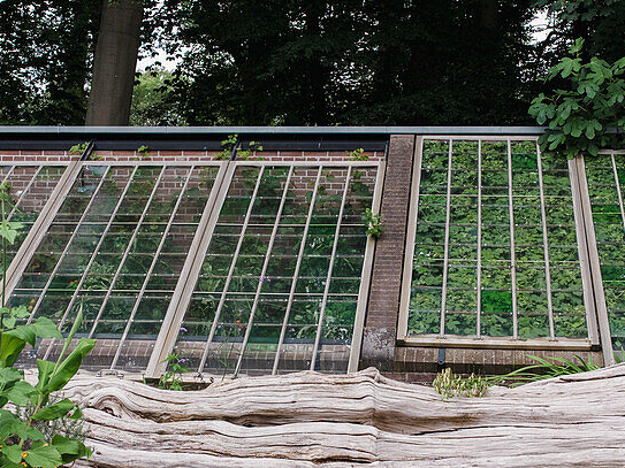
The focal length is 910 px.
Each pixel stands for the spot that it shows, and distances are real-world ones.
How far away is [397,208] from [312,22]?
35.0ft

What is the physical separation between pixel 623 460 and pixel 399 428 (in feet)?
4.98

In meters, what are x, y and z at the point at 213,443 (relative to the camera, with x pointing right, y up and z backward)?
(-0.68, -1.45, -6.21)

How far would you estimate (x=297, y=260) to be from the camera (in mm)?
8952

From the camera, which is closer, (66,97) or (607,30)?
(607,30)

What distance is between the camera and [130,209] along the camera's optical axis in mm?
9831

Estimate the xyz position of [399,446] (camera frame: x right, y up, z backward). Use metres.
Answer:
(0.60, -1.46, -6.14)

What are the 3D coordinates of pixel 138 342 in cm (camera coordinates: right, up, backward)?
(-156, -98, -815)

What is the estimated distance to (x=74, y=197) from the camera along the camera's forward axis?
10.1 m

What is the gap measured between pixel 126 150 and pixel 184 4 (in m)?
9.69

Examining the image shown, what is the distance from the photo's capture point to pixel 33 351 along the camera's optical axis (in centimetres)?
791

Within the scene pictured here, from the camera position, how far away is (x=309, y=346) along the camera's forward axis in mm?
8003

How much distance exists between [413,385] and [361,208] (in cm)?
326

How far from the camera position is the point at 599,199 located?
9.48 meters

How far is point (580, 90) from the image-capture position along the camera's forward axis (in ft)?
32.7

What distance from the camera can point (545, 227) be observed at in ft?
30.2

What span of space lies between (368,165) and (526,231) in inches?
79.1

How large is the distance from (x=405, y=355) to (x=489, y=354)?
722 millimetres

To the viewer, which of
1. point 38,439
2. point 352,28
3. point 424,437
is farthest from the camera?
point 352,28

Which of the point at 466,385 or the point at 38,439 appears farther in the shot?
the point at 466,385

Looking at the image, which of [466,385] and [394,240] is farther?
[394,240]

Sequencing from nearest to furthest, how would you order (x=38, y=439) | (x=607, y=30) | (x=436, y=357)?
1. (x=38, y=439)
2. (x=436, y=357)
3. (x=607, y=30)

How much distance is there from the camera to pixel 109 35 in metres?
15.9
